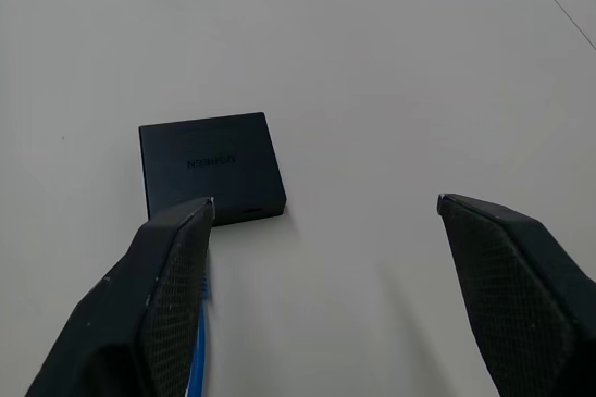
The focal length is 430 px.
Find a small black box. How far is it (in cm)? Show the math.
Position in the image: (221, 159)
Endpoints: (145, 179), (277, 164)
Size in pixels = sqrt((277 - 145)^2 + (179 - 164)^2) = 133 px
Actual size ≈ 5.2 cm
Depth = focal length * actual size / size in pixels = 430 * 5.2 / 133 = 16.8 cm
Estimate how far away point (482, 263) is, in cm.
8.2
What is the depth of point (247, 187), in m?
0.170
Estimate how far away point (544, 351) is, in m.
0.063
